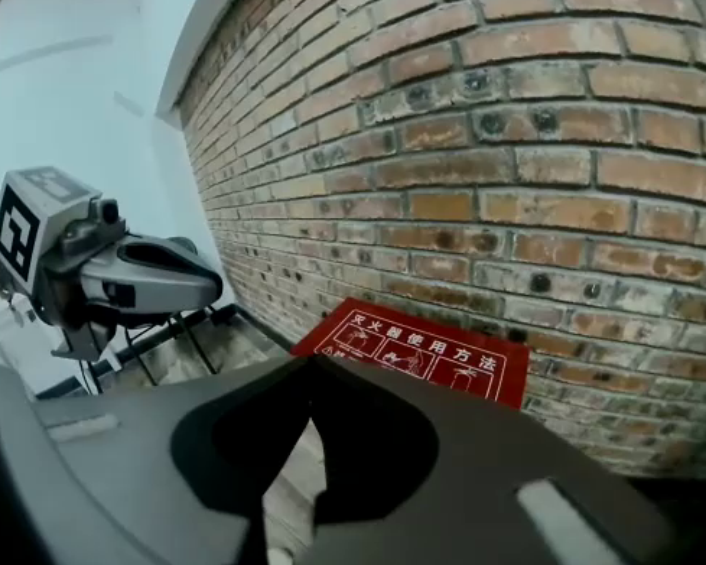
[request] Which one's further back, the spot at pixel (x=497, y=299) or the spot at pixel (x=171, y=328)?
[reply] the spot at pixel (x=171, y=328)
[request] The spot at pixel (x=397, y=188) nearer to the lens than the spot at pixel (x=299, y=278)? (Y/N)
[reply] Y
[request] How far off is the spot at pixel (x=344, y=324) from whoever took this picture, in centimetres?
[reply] 43.4 centimetres
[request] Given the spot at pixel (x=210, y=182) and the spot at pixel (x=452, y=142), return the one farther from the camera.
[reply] the spot at pixel (x=210, y=182)
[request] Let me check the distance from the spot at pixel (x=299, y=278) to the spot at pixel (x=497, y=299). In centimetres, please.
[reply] 57.3 centimetres
